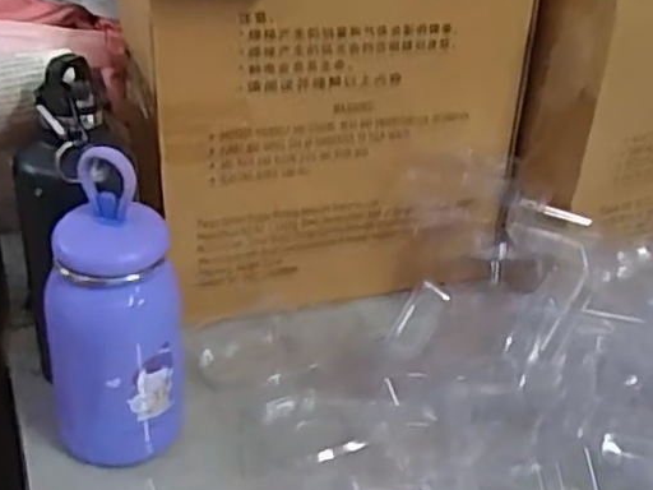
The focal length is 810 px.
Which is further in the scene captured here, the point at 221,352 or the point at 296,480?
the point at 221,352

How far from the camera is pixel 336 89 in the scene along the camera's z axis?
58.5cm

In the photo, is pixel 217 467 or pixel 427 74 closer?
pixel 217 467

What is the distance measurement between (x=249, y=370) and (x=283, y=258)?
99 mm

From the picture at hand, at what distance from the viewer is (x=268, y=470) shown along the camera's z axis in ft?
1.68

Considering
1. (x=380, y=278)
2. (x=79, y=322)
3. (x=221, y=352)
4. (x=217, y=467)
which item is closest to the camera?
(x=79, y=322)

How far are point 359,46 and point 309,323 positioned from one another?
215 mm

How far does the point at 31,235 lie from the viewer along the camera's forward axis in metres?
0.51

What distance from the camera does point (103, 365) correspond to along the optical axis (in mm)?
470

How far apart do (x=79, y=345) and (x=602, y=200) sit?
41.0 centimetres

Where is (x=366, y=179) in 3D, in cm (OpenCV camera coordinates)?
(3.1, -5.1, 63.0)

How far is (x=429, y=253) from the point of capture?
654 millimetres

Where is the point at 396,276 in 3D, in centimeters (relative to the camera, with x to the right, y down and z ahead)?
(5.8, 2.6, 67.1)

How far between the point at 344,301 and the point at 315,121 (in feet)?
0.52

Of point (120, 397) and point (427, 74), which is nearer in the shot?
point (120, 397)

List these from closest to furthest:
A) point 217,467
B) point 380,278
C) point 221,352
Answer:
1. point 217,467
2. point 221,352
3. point 380,278

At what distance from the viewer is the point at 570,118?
613 millimetres

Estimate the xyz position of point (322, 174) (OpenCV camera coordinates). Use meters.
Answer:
(-0.003, -0.053, 0.611)

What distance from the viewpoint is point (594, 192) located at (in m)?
0.63

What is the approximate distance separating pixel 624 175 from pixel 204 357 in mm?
357

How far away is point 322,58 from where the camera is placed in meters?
0.57

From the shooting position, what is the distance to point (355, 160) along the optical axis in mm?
616

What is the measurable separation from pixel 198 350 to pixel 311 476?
0.480 feet
